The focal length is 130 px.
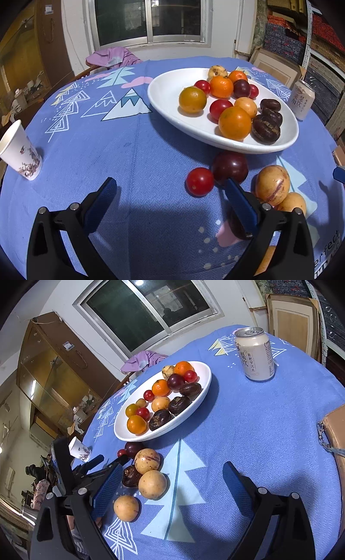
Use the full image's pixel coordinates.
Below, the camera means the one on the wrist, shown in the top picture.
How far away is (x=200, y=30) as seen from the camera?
970 millimetres

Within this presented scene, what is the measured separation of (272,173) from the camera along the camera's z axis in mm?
99

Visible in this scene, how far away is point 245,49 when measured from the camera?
3.355 ft

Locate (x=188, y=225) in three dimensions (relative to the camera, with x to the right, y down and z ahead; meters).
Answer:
(0.017, 0.076, 0.103)

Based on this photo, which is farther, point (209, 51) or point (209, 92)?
point (209, 51)

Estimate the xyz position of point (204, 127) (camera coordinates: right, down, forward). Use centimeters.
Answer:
(4.4, -1.9, 16.8)

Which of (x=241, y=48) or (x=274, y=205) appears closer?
(x=274, y=205)

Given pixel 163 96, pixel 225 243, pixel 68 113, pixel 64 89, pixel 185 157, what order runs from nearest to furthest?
pixel 225 243, pixel 185 157, pixel 163 96, pixel 68 113, pixel 64 89

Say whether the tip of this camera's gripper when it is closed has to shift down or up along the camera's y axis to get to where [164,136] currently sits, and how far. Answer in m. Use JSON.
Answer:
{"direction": "up", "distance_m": 0.042}

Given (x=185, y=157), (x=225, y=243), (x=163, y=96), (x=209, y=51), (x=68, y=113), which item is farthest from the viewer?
(x=209, y=51)

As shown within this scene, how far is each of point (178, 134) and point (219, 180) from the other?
3.31 inches

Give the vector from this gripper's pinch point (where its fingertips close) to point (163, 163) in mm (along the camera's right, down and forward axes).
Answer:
(-8, -10, 17)

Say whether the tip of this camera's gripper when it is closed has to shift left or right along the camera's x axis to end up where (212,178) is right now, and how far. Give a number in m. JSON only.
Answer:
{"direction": "right", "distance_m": 0.039}

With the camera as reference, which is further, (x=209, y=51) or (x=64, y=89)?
(x=209, y=51)

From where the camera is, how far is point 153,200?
12.0cm

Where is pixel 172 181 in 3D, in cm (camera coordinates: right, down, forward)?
(0.2, 4.1, 13.3)

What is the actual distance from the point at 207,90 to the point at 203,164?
12.8 cm

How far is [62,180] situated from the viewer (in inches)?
5.10

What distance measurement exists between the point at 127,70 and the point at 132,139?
11.51 inches

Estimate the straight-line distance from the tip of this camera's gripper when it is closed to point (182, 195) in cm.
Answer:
2.3

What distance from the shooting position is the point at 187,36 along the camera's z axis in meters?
1.022

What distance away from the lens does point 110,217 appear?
10.6cm

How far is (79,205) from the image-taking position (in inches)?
2.48

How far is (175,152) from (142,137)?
50 mm

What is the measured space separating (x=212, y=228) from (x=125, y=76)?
0.380 meters

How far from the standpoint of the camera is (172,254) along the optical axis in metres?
0.085

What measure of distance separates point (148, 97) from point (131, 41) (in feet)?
4.197
